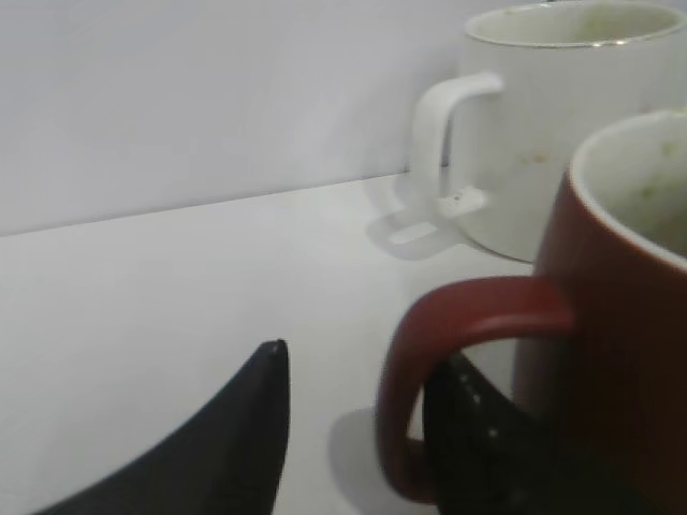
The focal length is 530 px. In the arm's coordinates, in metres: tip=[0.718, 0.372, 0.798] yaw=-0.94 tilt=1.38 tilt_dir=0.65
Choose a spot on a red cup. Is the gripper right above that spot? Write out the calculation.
Red cup: pixel (623, 343)
Going straight down, the gripper lands at: (362, 492)
Error right in the picture ≈ 0.045 m
Error up in the picture ≈ -0.017 m (measured parallel to the ground, though from here the point appears above the landing spot)
Picture right, in the arm's axes = (cos(yaw), sin(yaw)) = (cos(-0.94), sin(-0.94)) = (0.590, -0.808)
Picture up, in the arm's axes = (-sin(yaw), cos(yaw)) = (0.808, 0.590)
Move = error right × picture right + error up × picture up = 0.045 × (0.590, -0.808) + (-0.017) × (0.808, 0.590) = (0.013, -0.046) m
Goal = tip + move = (0.718, 0.372) + (0.013, -0.046) = (0.731, 0.326) m
Length of the move = √(0.013² + (-0.046)²) = 0.048 m
Lined up (within 0.02 m)? 0.048 ≥ 0.02, so no
